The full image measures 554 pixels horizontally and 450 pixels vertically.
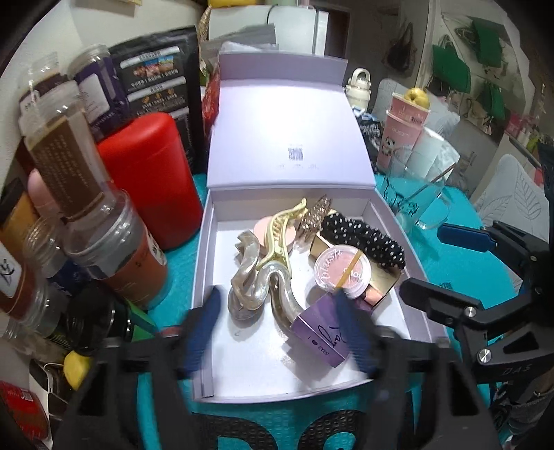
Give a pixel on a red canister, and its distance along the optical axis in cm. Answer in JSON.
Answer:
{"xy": [149, 176], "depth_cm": 17.4}

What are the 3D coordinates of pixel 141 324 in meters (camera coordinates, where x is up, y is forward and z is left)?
(-0.080, 0.149, 0.119)

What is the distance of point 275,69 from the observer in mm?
282

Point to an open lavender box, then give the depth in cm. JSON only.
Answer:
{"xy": [204, 262], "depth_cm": 19.6}

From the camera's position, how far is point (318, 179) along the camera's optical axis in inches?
10.00

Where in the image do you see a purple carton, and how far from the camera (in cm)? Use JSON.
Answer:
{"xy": [319, 335], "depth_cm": 13.7}

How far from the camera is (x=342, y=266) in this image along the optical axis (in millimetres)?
191

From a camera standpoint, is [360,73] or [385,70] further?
[385,70]

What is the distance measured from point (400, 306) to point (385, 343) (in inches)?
6.91

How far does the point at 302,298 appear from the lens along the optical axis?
215 mm

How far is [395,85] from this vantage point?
59.0 cm

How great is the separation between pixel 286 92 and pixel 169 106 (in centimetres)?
18.4

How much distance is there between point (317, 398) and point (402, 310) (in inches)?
5.37

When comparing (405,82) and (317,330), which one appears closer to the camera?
(317,330)

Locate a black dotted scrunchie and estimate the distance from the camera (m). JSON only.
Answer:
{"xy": [364, 238], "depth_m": 0.200}

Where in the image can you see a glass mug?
(415,193)

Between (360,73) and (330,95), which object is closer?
(330,95)

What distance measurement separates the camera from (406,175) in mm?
216

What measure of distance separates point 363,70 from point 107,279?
0.907 metres

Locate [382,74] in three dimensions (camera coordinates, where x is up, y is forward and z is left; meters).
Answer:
(1.868, 1.733, -1.250)

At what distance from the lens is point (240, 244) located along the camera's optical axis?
8.91 inches

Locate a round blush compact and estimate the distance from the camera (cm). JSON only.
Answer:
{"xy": [340, 270], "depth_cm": 18.9}

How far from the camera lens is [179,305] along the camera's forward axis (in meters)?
0.203
